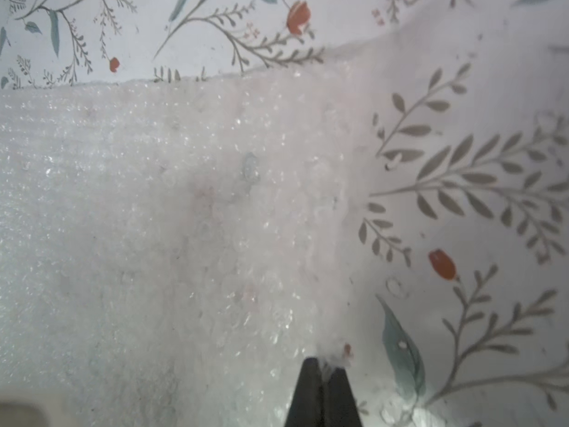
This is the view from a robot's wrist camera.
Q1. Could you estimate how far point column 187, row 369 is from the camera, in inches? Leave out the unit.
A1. 6.8

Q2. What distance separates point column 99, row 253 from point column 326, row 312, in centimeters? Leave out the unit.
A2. 17.7

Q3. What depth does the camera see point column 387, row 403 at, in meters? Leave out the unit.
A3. 0.106

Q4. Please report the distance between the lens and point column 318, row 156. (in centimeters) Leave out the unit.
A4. 11.9

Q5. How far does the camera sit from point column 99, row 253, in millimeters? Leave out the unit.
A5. 228

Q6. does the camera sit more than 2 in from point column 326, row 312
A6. Yes

